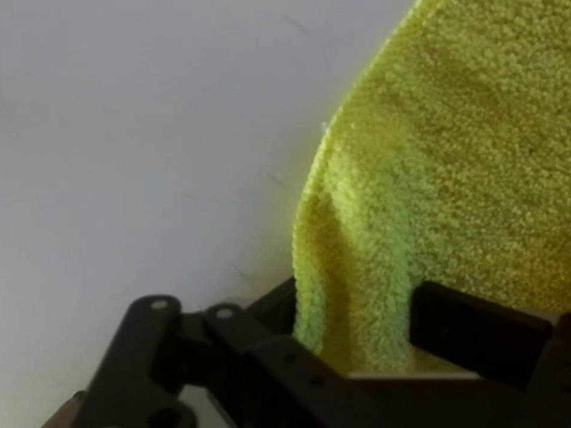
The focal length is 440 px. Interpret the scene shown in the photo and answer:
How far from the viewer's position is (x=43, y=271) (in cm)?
17.9

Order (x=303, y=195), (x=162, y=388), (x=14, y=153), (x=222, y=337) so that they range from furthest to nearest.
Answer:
(x=14, y=153)
(x=303, y=195)
(x=222, y=337)
(x=162, y=388)

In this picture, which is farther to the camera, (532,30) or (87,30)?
(87,30)

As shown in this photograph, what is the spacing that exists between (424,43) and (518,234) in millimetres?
62

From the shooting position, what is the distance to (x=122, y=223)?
164mm

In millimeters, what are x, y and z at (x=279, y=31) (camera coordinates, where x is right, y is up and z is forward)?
(-2, 56, 133)

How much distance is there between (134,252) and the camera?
0.17 meters

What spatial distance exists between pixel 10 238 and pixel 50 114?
5.7cm

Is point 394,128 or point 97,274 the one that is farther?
point 97,274

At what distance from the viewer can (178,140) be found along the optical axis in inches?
5.91

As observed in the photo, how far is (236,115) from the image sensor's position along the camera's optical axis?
144 millimetres

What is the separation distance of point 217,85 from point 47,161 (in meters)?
0.07

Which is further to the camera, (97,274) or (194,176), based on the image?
(97,274)

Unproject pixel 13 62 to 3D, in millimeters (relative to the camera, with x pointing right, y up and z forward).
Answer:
(-97, 54, 155)

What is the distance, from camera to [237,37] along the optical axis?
0.14 m

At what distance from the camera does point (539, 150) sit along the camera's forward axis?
124mm

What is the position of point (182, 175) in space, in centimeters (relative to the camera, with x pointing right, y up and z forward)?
(-3.6, 1.4, 15.4)

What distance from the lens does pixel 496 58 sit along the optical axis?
0.12m

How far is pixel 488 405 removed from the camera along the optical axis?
8.8 centimetres

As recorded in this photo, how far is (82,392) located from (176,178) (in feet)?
0.36

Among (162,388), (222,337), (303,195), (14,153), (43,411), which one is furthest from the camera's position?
(43,411)

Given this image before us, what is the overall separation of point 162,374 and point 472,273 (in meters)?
0.10

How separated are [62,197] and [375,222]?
0.387ft
